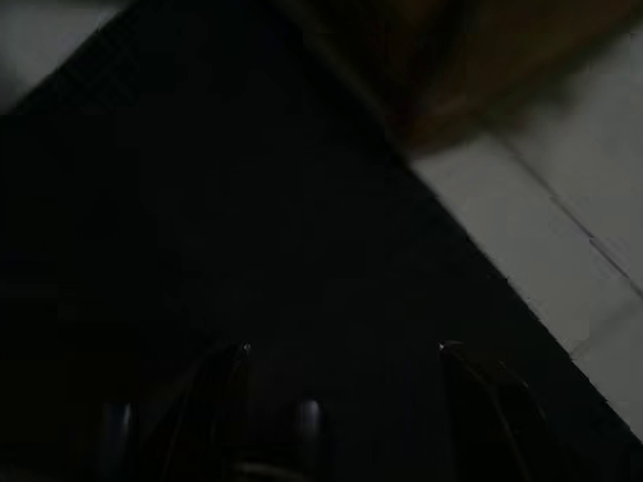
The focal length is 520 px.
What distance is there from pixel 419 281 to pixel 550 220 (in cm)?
17.7

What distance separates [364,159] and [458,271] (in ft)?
0.583

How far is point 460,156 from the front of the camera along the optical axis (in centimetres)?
65.0

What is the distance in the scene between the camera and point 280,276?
2.105 ft

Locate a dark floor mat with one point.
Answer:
[276,207]

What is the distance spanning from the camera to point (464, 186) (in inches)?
25.40

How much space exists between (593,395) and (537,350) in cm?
8.0

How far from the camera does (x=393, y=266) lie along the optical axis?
24.89 inches

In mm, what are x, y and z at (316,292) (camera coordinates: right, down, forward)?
(-7, 63, 635)

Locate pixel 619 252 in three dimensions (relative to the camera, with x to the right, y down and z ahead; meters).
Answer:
(0.358, 0.014, 0.634)

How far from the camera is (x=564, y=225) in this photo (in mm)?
640

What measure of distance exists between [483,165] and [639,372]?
302 millimetres

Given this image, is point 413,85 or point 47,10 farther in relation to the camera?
point 47,10

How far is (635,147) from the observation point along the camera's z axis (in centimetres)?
65.7

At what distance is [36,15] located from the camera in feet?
2.473

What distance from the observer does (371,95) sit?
0.647 meters
